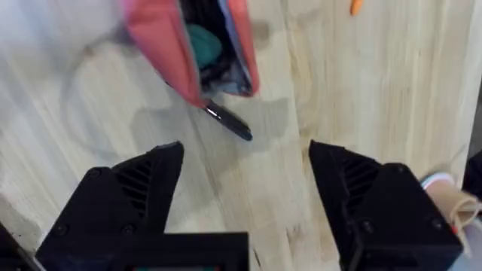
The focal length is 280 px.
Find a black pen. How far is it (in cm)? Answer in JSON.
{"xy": [225, 120], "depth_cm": 33.8}
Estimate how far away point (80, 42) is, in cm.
27.2
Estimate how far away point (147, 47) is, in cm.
22.4
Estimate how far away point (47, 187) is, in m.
0.320
